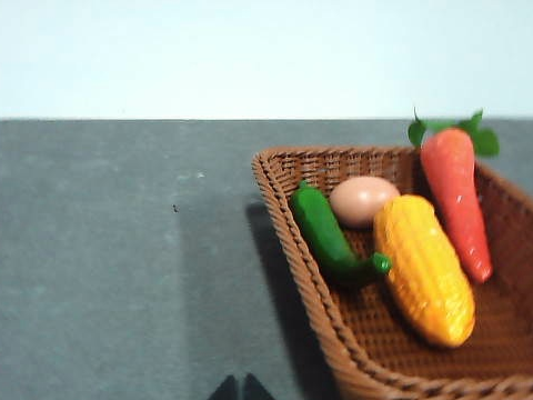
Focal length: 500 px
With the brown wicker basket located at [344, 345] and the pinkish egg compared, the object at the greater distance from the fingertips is the pinkish egg.
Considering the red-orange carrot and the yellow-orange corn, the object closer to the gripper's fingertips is the yellow-orange corn.
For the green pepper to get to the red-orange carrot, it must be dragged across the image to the right.
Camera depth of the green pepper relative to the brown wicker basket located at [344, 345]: farther.
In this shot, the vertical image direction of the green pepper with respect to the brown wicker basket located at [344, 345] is up.
